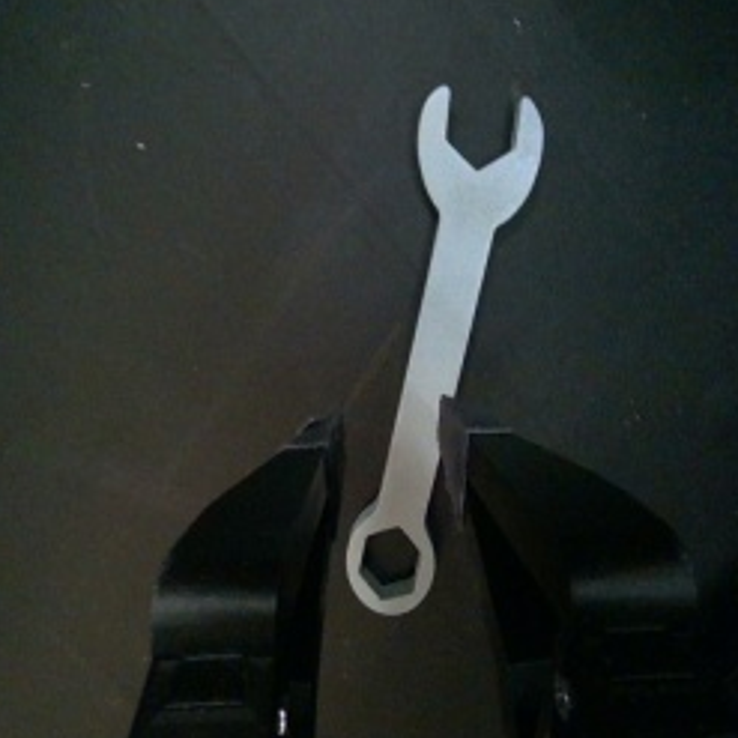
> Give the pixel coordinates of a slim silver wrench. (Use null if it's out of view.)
(440, 303)
